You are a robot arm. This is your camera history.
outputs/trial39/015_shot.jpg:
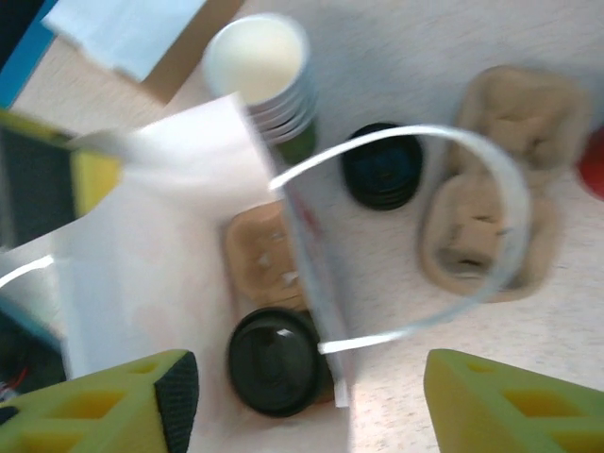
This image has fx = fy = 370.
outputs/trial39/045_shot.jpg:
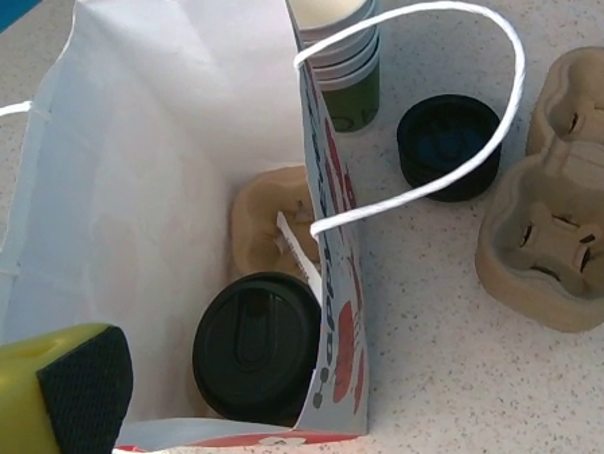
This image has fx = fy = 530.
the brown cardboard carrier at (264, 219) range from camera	18.0 inches
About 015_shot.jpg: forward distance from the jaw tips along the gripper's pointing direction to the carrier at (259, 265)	11.6 inches
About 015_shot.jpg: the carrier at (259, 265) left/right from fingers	2.1 inches left
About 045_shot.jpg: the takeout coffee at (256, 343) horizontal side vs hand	left
